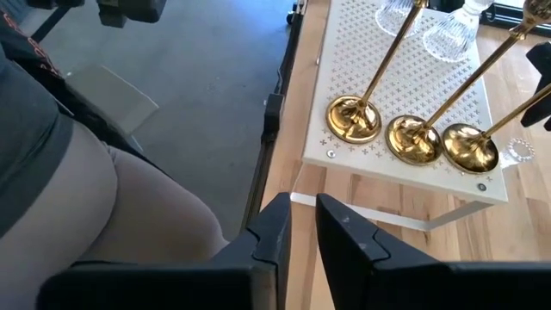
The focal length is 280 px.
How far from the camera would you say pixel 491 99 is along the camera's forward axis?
1.930ft

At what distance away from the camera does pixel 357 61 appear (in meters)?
0.383

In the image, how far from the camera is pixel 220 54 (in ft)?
5.480

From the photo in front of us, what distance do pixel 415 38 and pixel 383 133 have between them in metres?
0.192

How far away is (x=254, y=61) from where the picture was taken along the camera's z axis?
1667 mm

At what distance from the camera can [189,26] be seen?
1761 mm

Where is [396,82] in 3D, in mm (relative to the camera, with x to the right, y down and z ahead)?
(155, -99, 373)

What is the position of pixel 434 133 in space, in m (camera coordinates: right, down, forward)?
(0.181, -0.026, 0.328)

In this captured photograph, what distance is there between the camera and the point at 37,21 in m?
1.682

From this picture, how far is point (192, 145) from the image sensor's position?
1.377m

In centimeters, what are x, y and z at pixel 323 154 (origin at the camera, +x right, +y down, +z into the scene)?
(4.7, -0.2, 30.9)

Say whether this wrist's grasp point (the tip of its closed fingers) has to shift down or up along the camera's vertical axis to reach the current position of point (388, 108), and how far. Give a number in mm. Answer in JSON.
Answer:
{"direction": "up", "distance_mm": 78}

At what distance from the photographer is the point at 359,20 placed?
1.393 feet

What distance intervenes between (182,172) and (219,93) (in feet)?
1.630

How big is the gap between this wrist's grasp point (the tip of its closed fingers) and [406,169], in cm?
23.9

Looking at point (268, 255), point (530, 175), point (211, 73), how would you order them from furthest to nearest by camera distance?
point (211, 73) > point (530, 175) > point (268, 255)

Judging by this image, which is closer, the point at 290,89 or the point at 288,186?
the point at 288,186

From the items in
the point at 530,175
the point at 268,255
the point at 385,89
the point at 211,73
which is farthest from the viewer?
the point at 211,73

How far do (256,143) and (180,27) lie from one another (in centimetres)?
96.9

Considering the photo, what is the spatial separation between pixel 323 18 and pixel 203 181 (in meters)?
0.905

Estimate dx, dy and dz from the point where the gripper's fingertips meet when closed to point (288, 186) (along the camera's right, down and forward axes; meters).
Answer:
(0.003, 0.031, 0.343)

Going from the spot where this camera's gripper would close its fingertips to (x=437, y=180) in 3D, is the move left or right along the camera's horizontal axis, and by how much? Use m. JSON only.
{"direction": "right", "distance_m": 0.164}

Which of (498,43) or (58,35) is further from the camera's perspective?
(58,35)

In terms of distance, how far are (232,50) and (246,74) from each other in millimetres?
211

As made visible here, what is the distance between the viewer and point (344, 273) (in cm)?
7.4

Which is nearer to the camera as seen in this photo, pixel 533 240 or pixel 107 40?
pixel 533 240

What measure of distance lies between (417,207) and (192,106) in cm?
128.7
